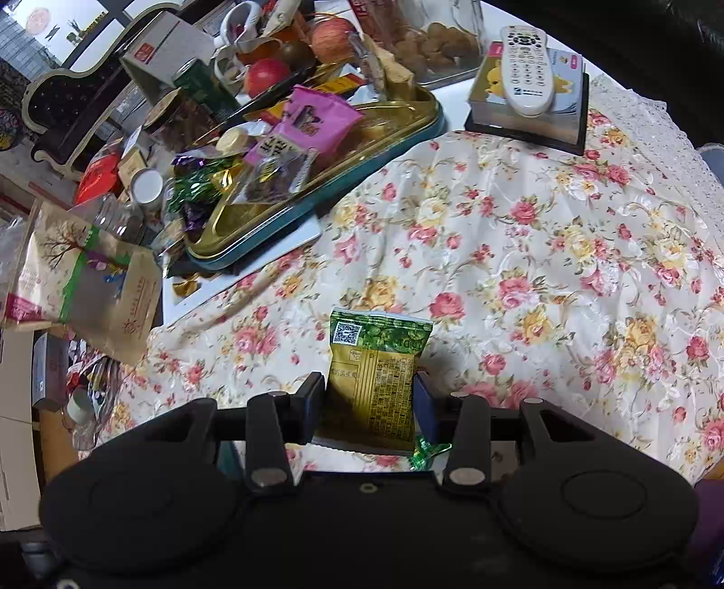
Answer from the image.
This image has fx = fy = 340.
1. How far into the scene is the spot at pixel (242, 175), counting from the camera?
Approximately 0.30 meters.
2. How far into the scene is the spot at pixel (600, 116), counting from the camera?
Approximately 0.26 meters.
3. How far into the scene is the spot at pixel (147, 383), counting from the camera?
Approximately 0.33 meters.
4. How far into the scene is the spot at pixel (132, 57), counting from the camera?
Approximately 0.31 meters.
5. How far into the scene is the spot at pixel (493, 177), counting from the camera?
Approximately 0.27 meters.
